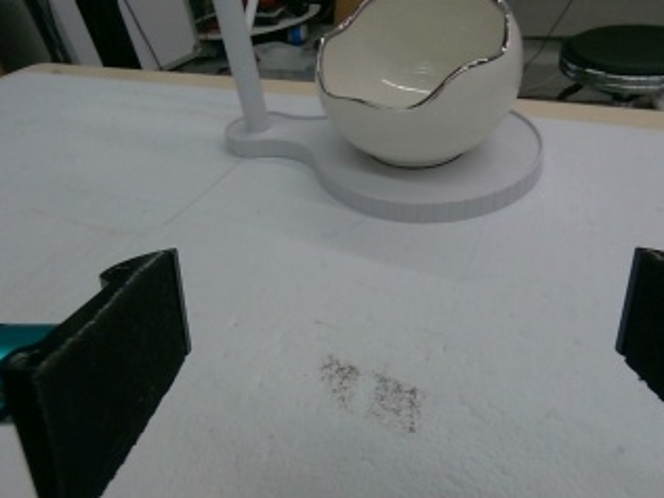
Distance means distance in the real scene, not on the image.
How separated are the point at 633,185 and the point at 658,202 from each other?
21 millimetres

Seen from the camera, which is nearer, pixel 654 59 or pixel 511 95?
pixel 511 95

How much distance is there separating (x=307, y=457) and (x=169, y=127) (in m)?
0.361

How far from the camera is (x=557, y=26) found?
6.616 feet

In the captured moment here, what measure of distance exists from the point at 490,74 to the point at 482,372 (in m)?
0.164

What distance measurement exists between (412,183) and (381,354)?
0.423 ft

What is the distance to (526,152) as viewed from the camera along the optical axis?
31.7 cm

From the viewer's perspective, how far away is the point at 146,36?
7.149ft

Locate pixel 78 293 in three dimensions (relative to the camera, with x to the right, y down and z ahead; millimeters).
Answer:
(-150, 26, 276)

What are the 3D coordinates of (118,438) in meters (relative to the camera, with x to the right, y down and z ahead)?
(-0.032, 0.029, 0.070)

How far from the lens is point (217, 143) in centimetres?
40.4

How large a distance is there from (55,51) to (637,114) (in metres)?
1.271

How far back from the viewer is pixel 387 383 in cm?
20.3

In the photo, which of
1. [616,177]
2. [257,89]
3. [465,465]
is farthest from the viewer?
[257,89]

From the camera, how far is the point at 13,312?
270mm

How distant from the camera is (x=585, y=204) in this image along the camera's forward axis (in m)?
0.286

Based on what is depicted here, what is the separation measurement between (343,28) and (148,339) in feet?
0.998

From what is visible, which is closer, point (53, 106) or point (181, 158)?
point (181, 158)

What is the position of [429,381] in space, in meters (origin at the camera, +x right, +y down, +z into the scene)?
(0.044, 0.059, 0.201)

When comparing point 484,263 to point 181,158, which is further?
point 181,158

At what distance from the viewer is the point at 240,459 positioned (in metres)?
0.185

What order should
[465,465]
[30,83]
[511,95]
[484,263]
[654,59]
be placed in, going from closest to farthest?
1. [465,465]
2. [484,263]
3. [511,95]
4. [30,83]
5. [654,59]

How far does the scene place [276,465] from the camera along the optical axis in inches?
7.14
